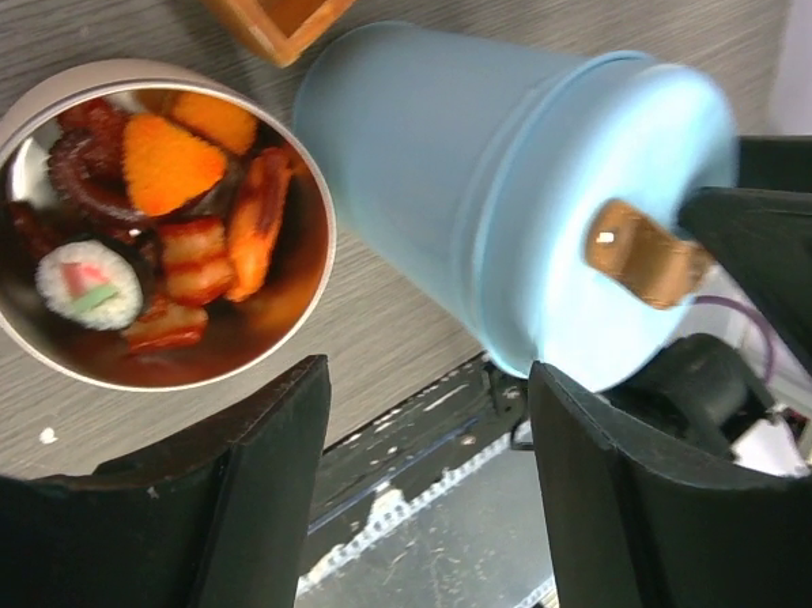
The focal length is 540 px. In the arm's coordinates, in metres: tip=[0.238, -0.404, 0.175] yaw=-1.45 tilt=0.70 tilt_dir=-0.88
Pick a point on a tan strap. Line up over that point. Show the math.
Tan strap: at (660, 265)
Spot straight below the gripper: (281, 239)
Error right in the picture ≈ 0.052 m
Error up in the picture ≈ 0.030 m, after correcting for the viewing angle (in raw pixels, the point is below the landing spot)
Picture right, in the arm's axes = (cos(yaw), sin(yaw)) = (cos(-1.45), sin(-1.45)) = (0.121, -0.993)
Picture up, in the arm's axes = (-sin(yaw), cos(yaw)) = (0.993, 0.121)
Move = error right × picture right + error up × picture up = 0.052 × (0.121, -0.993) + 0.030 × (0.993, 0.121) = (0.036, -0.048) m
Goal = tip + move = (0.238, -0.404) + (0.036, -0.048) = (0.274, -0.452) m
Length of the move = √(0.036² + (-0.048)²) = 0.060 m
Lined up to begin with (within 0.02 m)? 0.060 ≥ 0.02, so no
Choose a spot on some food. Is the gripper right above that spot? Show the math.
Food: at (170, 166)
Spot straight below the gripper: (281, 239)
Error right in the picture ≈ -0.037 m
Error up in the picture ≈ 0.038 m
Picture right, in the arm's axes = (cos(yaw), sin(yaw)) = (cos(-1.45), sin(-1.45)) = (0.121, -0.993)
Picture up, in the arm's axes = (-sin(yaw), cos(yaw)) = (0.993, 0.121)
Move = error right × picture right + error up × picture up = -0.037 × (0.121, -0.993) + 0.038 × (0.993, 0.121) = (0.033, 0.041) m
Goal = tip + move = (0.238, -0.404) + (0.033, 0.041) = (0.271, -0.363) m
Length of the move = √(0.033² + 0.041²) = 0.053 m
Lined up (within 0.02 m)? 0.053 ≥ 0.02, so no
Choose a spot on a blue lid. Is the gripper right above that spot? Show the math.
Blue lid: at (639, 132)
Spot straight below the gripper: (281, 239)
Error right in the picture ≈ 0.060 m
Error up in the picture ≈ 0.059 m
Picture right, in the arm's axes = (cos(yaw), sin(yaw)) = (cos(-1.45), sin(-1.45)) = (0.121, -0.993)
Picture up, in the arm's axes = (-sin(yaw), cos(yaw)) = (0.993, 0.121)
Move = error right × picture right + error up × picture up = 0.060 × (0.121, -0.993) + 0.059 × (0.993, 0.121) = (0.066, -0.052) m
Goal = tip + move = (0.238, -0.404) + (0.066, -0.052) = (0.304, -0.456) m
Length of the move = √(0.066² + (-0.052)²) = 0.084 m
Lined up (within 0.02 m)? 0.084 ≥ 0.02, so no
